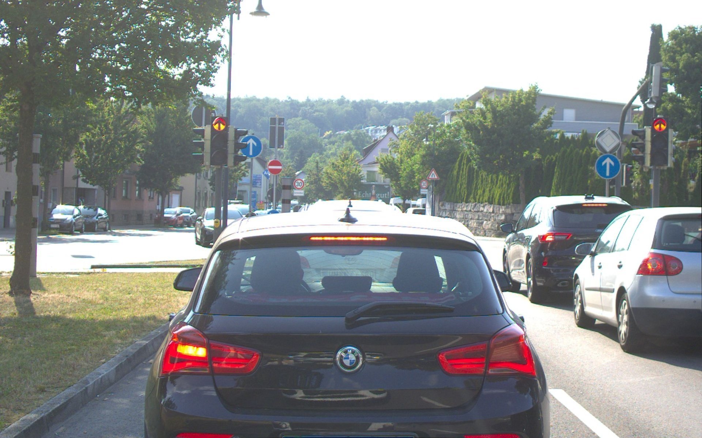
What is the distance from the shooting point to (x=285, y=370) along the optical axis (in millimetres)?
4900

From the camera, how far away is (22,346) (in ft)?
38.7

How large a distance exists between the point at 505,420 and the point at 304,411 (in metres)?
0.78

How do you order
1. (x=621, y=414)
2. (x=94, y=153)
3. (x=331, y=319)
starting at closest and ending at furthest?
(x=331, y=319)
(x=621, y=414)
(x=94, y=153)

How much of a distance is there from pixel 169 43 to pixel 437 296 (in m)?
11.1

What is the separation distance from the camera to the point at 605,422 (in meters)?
8.69

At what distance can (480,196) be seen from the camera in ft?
249

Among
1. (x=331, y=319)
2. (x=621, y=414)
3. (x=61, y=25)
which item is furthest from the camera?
(x=61, y=25)

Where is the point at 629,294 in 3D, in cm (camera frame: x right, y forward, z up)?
(288, 1286, -81)

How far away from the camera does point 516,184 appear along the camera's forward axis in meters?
67.3

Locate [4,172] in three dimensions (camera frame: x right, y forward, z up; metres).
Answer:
(-18.33, 66.77, 2.21)

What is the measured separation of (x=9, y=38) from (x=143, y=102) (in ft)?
7.81

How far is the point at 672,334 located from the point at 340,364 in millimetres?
7840

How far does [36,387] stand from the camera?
9.13 meters

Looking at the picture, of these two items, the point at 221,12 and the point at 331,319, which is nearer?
the point at 331,319

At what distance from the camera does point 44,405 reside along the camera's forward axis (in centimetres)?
856

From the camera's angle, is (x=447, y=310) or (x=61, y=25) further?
(x=61, y=25)

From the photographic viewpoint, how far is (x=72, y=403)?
28.1 feet

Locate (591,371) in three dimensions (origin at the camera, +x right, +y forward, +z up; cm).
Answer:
(219, 1127, -141)

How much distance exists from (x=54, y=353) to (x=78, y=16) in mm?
5251

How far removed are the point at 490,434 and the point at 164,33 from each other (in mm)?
12263

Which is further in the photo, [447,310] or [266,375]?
[447,310]

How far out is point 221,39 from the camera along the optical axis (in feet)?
55.9
